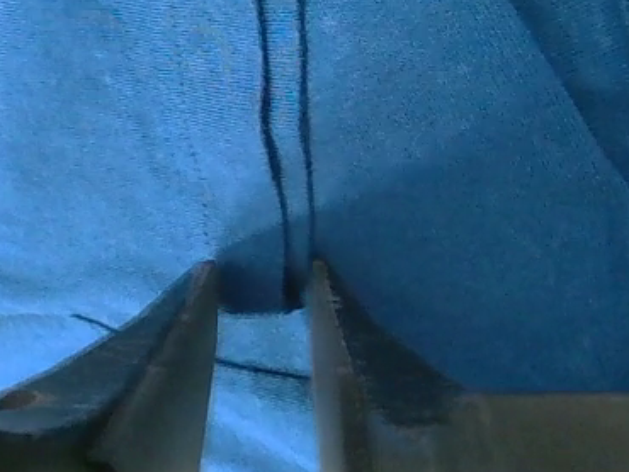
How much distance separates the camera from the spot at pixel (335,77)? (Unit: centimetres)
11.9 centimetres

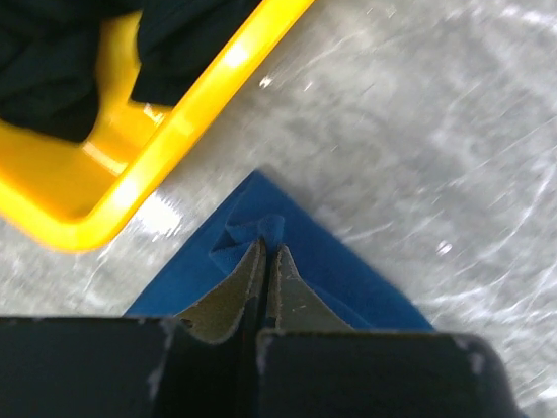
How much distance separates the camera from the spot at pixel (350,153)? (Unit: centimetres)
19.8 centimetres

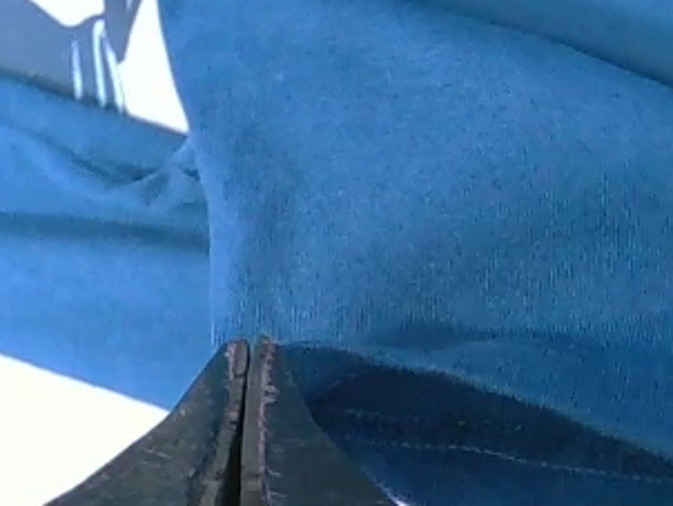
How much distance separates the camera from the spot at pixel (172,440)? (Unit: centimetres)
9.9 centimetres

